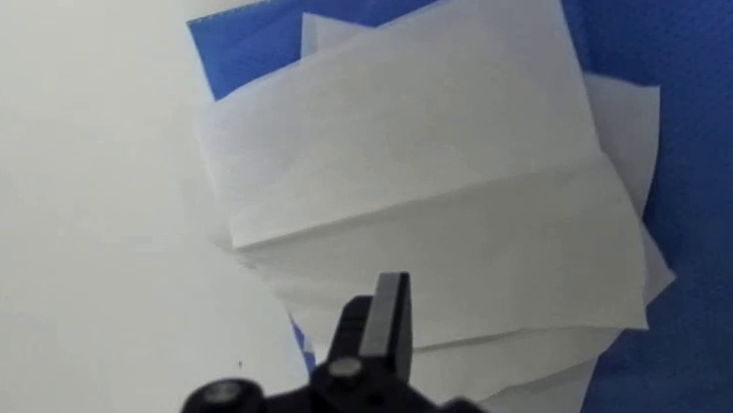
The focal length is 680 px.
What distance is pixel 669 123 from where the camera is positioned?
0.861 feet

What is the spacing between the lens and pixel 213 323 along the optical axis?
0.425 m

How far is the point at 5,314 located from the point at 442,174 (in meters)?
0.368

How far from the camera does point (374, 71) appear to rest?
284 mm

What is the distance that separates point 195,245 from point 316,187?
0.396ft

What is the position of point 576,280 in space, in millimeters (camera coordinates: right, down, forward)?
(93, 32, 288)

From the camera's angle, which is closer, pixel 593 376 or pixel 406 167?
pixel 406 167

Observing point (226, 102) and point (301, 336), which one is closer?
point (226, 102)

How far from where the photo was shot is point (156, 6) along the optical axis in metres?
0.357

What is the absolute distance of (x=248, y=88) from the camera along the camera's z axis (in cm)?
32.7

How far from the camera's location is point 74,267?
1.503 feet

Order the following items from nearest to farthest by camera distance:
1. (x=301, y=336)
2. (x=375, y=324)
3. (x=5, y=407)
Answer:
(x=375, y=324), (x=301, y=336), (x=5, y=407)

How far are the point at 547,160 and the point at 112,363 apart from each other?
0.347 m

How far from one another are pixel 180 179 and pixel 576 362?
0.772 feet

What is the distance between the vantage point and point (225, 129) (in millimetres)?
339

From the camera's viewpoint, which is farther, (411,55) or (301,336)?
(301,336)

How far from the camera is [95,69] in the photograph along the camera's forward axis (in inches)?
15.36

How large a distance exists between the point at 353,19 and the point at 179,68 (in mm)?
109

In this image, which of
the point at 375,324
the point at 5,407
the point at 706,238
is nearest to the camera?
the point at 375,324

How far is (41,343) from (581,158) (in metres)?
0.408

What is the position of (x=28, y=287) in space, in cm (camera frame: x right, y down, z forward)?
(-22.2, 5.4, 48.5)

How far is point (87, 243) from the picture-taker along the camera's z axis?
17.54 inches

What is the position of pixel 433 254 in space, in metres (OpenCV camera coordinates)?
(0.032, 0.022, 0.315)
